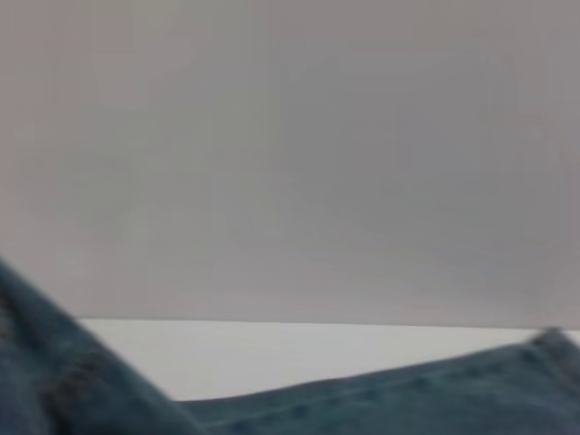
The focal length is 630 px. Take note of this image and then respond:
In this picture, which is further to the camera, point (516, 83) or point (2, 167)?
point (2, 167)

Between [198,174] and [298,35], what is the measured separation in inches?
3.97

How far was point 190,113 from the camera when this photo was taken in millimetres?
353

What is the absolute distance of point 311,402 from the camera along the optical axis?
1.034 ft

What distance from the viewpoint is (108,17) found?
1.102 feet

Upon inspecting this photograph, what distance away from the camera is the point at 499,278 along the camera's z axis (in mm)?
353

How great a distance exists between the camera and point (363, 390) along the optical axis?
1.045ft

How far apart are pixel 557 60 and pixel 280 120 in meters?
0.140

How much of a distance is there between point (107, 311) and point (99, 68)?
171mm

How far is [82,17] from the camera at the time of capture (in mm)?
338

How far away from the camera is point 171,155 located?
367 millimetres

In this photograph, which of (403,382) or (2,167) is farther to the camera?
(2,167)

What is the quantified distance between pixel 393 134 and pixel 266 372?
0.483ft

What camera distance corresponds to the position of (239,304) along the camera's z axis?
408 millimetres

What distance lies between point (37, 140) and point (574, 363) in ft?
1.060

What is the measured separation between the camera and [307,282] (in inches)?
15.25

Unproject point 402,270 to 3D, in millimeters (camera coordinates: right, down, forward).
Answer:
(65, 31, 367)

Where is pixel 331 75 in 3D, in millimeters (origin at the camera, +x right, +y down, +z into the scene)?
(22, -74, 327)

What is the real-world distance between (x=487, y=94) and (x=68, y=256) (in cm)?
27.8

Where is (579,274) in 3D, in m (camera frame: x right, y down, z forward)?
(0.154, 0.031, 0.339)
